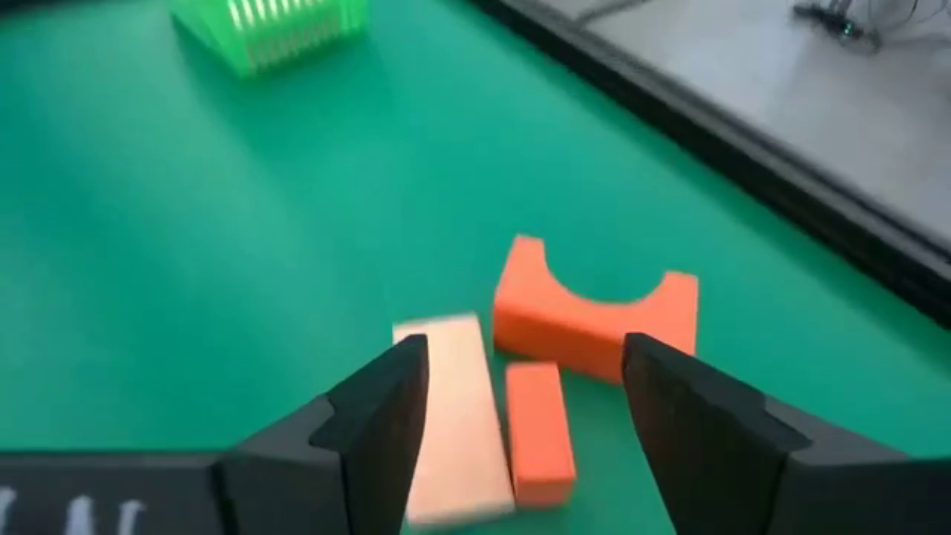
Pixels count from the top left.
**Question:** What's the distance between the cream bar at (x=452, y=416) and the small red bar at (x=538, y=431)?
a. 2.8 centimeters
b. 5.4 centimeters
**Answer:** a

